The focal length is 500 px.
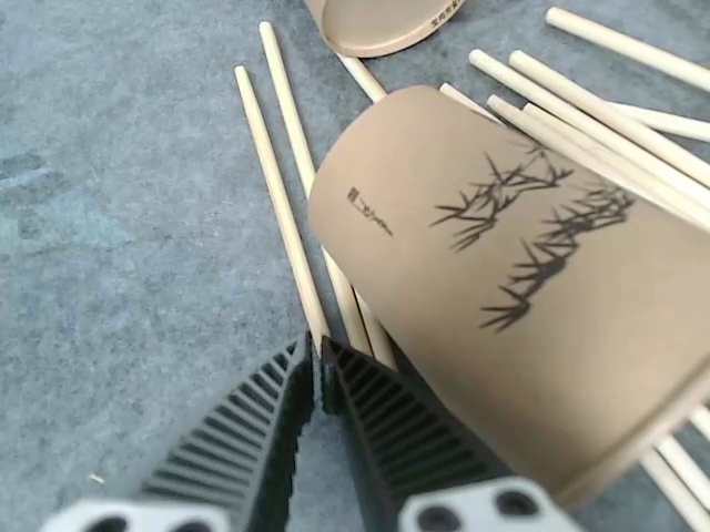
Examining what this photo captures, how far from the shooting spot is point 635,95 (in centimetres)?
17.7

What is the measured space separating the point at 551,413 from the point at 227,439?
0.188ft

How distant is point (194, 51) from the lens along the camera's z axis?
19.6 centimetres

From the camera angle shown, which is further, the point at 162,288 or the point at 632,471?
the point at 162,288

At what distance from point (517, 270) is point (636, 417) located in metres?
0.031

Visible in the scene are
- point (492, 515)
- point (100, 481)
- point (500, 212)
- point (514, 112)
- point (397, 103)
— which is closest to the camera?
point (492, 515)

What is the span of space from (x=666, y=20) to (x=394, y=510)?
20.1 centimetres

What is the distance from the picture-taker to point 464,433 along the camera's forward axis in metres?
0.093

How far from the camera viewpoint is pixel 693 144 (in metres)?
0.171

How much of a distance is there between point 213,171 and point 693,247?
0.147m

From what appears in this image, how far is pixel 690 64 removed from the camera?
0.560 feet

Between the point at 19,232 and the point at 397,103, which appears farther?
the point at 19,232

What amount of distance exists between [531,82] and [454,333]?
11.8 cm

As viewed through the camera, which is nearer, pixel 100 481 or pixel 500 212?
pixel 500 212

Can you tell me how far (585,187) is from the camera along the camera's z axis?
0.099 metres

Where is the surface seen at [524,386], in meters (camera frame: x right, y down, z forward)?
(0.031, 0.021, 0.090)

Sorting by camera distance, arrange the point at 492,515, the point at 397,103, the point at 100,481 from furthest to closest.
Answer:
the point at 100,481 → the point at 397,103 → the point at 492,515

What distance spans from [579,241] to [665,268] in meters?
0.014

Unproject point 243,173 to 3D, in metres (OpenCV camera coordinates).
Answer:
(-0.039, -0.033, 0.179)

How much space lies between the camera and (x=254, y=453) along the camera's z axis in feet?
0.290

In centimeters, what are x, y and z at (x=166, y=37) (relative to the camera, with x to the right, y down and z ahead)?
(-7.3, -9.1, 19.9)

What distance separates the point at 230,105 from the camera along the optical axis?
188 millimetres

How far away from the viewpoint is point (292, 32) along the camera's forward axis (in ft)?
0.640
